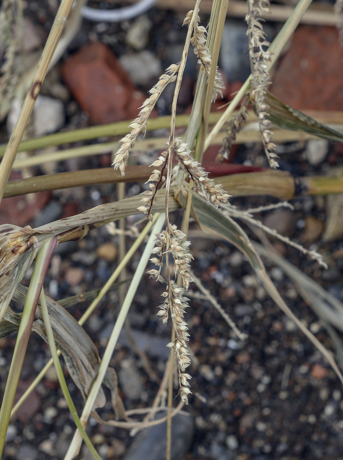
depth of the spikelet cluster at column 175, row 296
I need it in millimeters. A rough figure will do. 234
depth of the green stem at column 89, row 308
I need it in millimeters. A rough figure will do. 336
depth of the spot at column 289, row 121
I need it in millimeters. A rough figure will do. 337
depth of the spot at column 323, row 188
I need it in millimeters. A rough figure will do. 402
depth of the spot at column 215, row 169
I need it in millimeters. A rough figure will do. 326
depth of the spot at column 220, row 228
I need it in millimeters. A rough figure will do. 325
Give the 3D distance separating the spikelet cluster at column 175, row 296 and the spot at column 323, row 188. I need it in millimeters. A rough figure will do. 222
